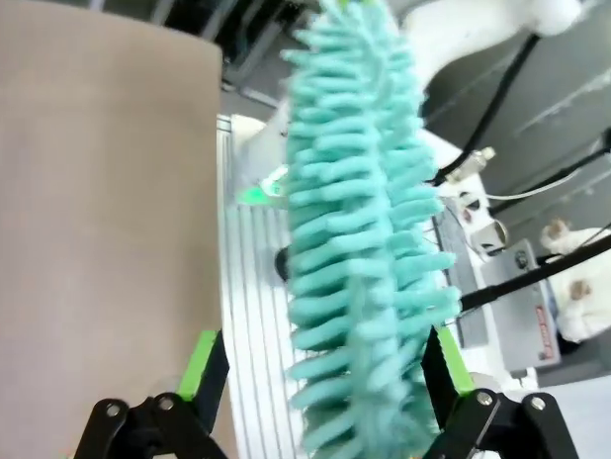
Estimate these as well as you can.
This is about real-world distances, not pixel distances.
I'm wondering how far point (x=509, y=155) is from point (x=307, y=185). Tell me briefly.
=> Roughly 103.6 inches in a straight line.
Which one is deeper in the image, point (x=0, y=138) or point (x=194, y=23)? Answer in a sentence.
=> Point (x=194, y=23) sits farther back.
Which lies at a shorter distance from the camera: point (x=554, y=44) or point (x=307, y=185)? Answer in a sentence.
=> That would be point (x=307, y=185).
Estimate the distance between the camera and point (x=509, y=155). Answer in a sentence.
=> I'd say 89.7 inches.
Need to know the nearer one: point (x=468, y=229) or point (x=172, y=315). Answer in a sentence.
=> Point (x=172, y=315) is closer.
